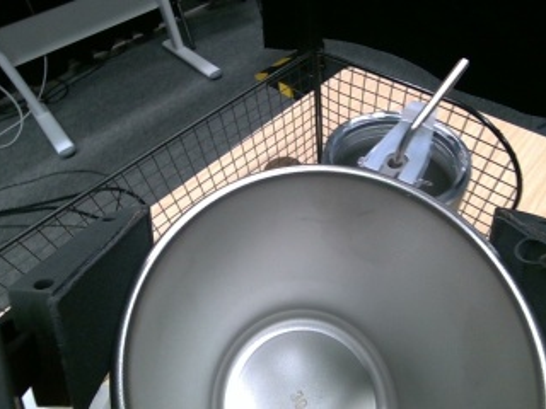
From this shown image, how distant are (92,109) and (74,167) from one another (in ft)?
1.283

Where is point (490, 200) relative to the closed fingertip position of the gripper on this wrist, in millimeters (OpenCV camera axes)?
(225, -12, 283)

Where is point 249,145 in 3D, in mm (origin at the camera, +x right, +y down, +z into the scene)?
(-31, -80, 503)

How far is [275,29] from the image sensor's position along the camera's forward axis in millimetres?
1498

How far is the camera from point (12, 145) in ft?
5.377

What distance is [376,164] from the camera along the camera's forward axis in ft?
0.731

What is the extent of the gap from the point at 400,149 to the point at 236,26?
217.7cm

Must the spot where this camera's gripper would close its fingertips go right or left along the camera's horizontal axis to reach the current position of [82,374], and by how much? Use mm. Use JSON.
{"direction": "left", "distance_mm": 48}

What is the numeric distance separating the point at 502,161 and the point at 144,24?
2.203 meters

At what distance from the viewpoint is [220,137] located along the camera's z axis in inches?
57.28

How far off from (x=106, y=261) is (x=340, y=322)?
0.061 meters

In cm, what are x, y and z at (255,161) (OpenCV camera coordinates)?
(-2.3, -5.6, 48.3)

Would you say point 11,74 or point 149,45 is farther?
point 149,45

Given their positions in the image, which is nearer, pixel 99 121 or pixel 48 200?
pixel 48 200

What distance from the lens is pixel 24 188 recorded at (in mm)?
1449

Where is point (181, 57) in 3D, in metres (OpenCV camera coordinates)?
(-0.466, -0.756, 1.913)

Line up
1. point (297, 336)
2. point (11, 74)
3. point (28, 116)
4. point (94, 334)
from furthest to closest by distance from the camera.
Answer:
point (28, 116) > point (11, 74) > point (297, 336) > point (94, 334)

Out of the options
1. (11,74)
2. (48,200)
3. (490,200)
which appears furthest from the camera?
(11,74)

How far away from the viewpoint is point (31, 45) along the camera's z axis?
1588mm

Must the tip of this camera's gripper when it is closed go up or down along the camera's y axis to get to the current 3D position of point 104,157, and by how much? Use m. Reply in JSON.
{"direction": "up", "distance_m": 0.196}

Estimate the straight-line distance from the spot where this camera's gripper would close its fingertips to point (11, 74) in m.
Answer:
1.857

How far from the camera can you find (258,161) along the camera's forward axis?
18.82 inches

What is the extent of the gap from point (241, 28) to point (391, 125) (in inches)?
83.15

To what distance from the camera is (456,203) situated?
19.9 cm

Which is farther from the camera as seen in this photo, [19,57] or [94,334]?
[19,57]

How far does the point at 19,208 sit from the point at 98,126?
1.568ft

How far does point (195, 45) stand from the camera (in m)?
2.039
